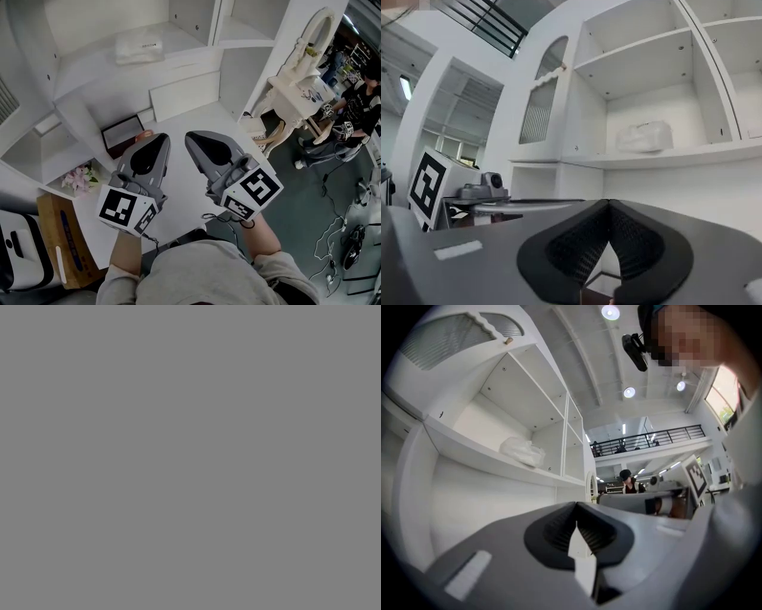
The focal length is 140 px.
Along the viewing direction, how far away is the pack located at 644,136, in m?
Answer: Around 0.244 metres.
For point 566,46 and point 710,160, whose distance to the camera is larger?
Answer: Looks like point 566,46.
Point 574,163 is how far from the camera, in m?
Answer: It's 0.404 metres away.
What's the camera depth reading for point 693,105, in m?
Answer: That's 0.366 metres.
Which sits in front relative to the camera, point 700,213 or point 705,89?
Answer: Point 705,89 is closest.
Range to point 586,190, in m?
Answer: It's 0.479 metres away.
